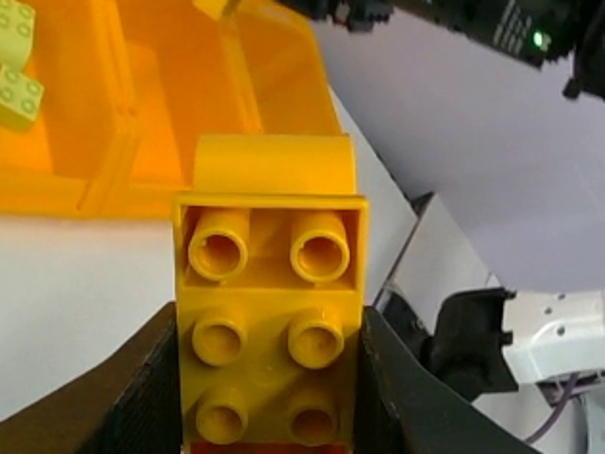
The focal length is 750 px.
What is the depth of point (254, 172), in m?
0.13
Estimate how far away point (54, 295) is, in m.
0.49
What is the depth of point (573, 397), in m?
0.99
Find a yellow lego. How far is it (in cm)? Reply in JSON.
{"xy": [271, 226], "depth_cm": 12.6}
